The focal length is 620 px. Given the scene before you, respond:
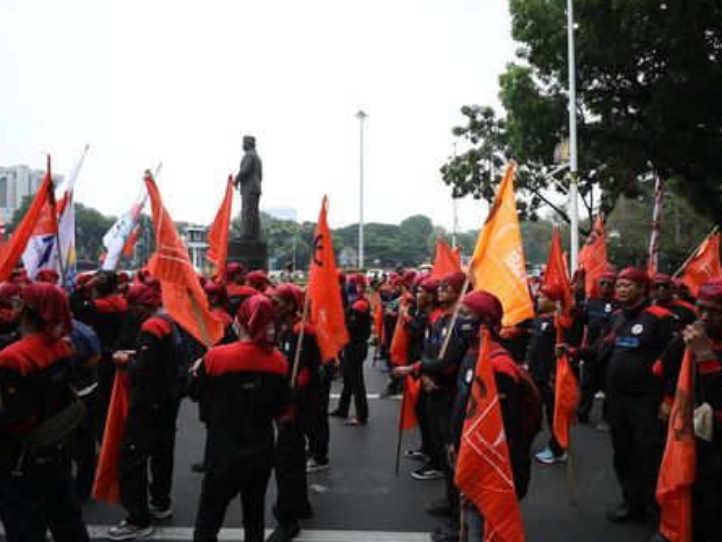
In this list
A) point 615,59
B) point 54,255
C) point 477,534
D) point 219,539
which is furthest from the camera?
point 615,59

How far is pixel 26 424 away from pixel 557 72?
1925 cm

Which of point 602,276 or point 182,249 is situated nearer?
point 182,249

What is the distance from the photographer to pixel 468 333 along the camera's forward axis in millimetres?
4189

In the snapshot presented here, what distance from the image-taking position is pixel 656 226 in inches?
573

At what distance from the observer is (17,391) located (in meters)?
3.11

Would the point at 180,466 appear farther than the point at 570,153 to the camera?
No

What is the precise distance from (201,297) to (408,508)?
2.50 m

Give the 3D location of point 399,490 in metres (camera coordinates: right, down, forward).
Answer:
(0.36, 2.03, 5.73)

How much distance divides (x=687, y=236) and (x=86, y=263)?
135ft

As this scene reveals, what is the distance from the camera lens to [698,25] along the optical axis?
15391 mm

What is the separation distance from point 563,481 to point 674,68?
14.1m

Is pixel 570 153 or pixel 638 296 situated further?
pixel 570 153

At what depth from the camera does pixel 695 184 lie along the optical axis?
725 inches

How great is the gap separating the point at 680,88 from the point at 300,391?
611 inches

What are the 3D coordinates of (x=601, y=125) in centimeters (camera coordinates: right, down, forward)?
(740, -447, 1915)

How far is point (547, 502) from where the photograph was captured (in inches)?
214

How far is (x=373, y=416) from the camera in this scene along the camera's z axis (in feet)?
28.4

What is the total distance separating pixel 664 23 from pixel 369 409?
13.2 meters

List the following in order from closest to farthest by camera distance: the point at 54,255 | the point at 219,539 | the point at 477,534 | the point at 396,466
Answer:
the point at 477,534 → the point at 219,539 → the point at 396,466 → the point at 54,255

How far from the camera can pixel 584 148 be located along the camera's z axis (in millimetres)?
20052

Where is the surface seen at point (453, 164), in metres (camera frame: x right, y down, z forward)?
(4.20, -4.82, 28.12)

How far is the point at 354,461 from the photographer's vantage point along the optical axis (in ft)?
21.6
